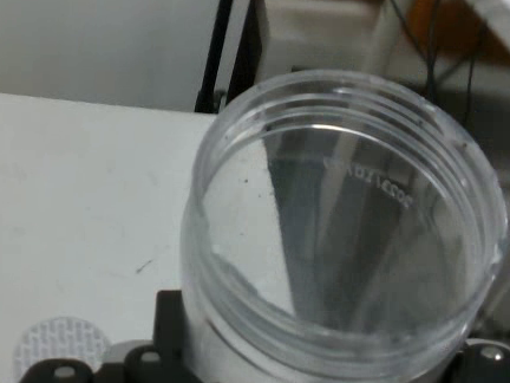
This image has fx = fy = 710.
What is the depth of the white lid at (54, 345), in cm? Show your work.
Real size: about 5.9 cm
Edges: (15, 352), (107, 337)
Size in the image = sqrt((107 - 15)^2 + (352 - 337)^2) = 93 px
Depth = focal length * real size / size in the image = 710 * 5.9 / 93 = 45.0 cm
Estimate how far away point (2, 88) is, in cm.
125.6
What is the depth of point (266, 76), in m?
1.25
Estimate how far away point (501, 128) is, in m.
1.49
